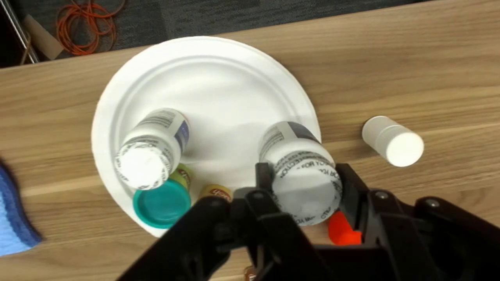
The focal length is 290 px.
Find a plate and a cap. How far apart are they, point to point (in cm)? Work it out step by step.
Plate: pixel (205, 76), depth ~ 26.5 cm
Cap: pixel (391, 139), depth ~ 24.6 cm
Gap in the image plane ~ 17.2 cm
Depth gap = 26.5 - 24.6 = 1.9 cm
Total distance = sqrt(gap in the image plane**2 + depth gap**2) = sqrt(17.2**2 + 1.9**2) = 17.3 cm
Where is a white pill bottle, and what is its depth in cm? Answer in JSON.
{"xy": [306, 178], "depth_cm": 15.5}
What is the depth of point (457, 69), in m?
0.279
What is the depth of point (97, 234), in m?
0.331
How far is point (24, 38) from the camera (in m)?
1.147
